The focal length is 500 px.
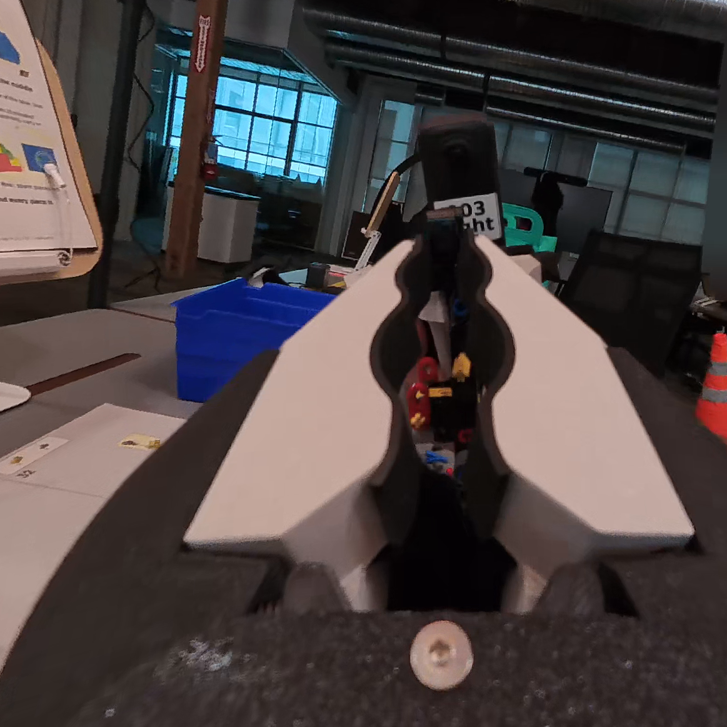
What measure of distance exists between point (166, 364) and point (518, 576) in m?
0.616

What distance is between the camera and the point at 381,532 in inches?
2.93

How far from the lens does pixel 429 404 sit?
0.167m

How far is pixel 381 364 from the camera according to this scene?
96 mm

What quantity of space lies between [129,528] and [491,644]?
0.048 metres

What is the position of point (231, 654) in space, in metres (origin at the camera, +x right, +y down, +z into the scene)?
(-0.012, 0.028, 0.057)

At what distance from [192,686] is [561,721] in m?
0.034

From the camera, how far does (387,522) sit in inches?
2.93

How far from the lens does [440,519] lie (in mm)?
115

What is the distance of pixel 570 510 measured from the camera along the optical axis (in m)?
0.066

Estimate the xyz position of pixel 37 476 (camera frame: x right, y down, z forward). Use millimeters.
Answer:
(-216, 74, 408)

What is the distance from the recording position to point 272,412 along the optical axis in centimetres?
8.8

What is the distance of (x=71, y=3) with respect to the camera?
4.472m

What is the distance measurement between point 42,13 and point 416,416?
18.517 ft

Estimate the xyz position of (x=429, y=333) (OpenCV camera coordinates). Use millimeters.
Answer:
(25, -11, 170)

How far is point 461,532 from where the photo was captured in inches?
4.61
